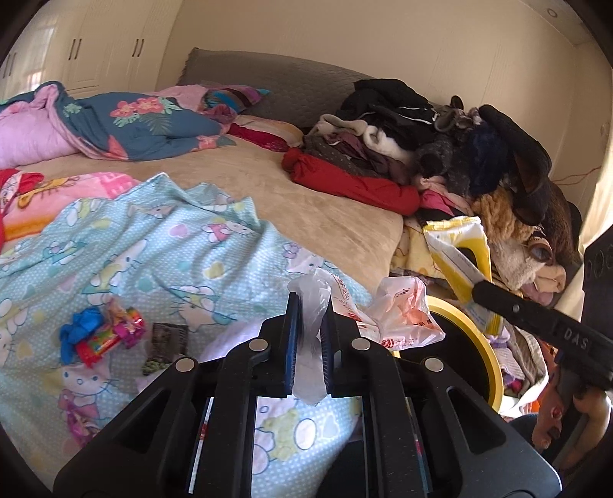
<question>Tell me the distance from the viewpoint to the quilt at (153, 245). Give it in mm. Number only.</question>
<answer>308</answer>
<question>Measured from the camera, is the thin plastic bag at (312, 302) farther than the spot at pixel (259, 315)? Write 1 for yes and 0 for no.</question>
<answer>0</answer>
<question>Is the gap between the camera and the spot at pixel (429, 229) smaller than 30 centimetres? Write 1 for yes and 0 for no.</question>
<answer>1</answer>
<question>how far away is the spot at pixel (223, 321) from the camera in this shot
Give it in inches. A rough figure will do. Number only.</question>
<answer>11</answer>
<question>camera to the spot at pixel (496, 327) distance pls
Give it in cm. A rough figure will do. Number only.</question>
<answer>13</answer>
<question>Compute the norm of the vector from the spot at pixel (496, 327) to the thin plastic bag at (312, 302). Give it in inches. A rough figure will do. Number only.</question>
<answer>6</answer>
